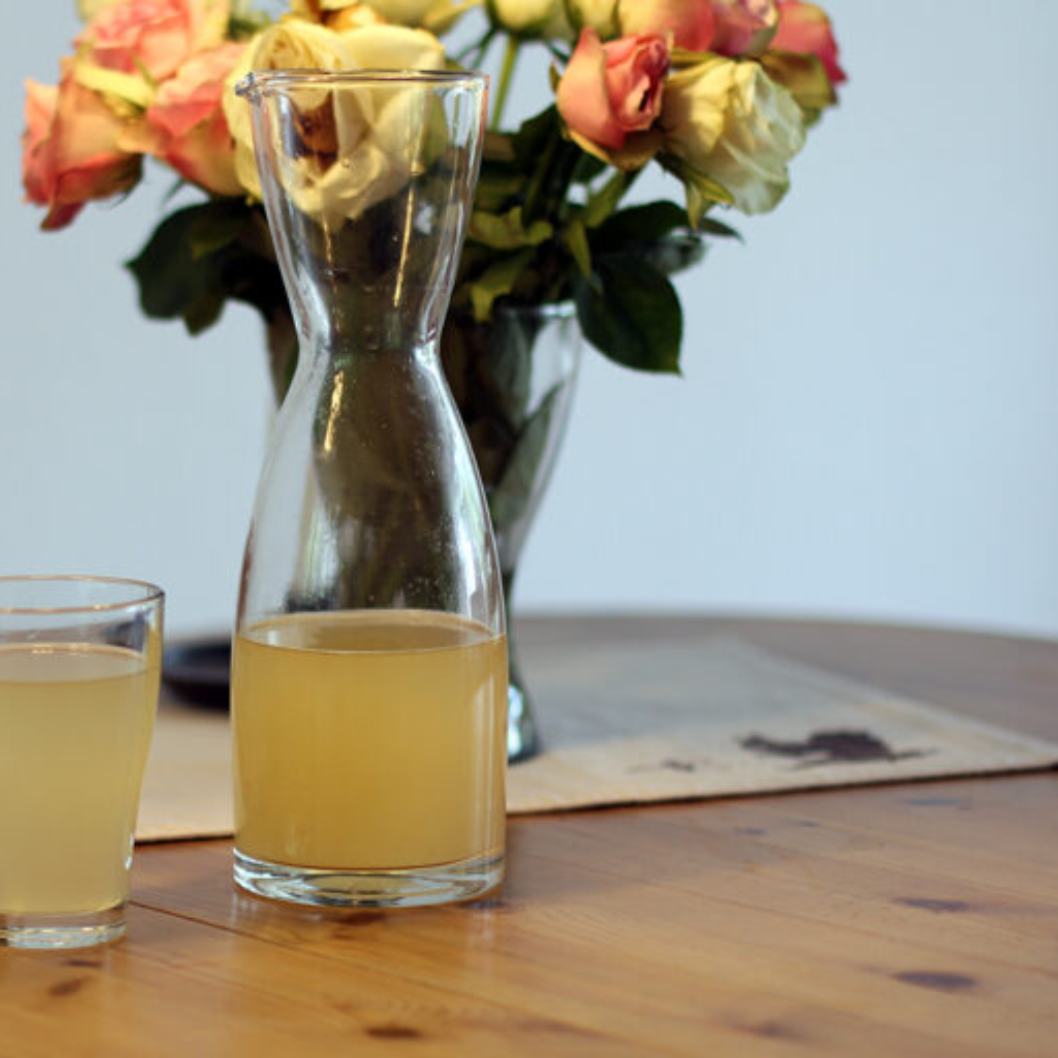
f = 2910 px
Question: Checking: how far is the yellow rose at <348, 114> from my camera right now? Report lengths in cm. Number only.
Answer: 94.7

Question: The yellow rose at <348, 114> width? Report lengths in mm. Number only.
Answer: 62

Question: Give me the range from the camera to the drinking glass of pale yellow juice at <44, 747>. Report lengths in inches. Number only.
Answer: 36.0

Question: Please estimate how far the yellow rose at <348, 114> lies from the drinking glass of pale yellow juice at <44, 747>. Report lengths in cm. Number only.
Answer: 22.7

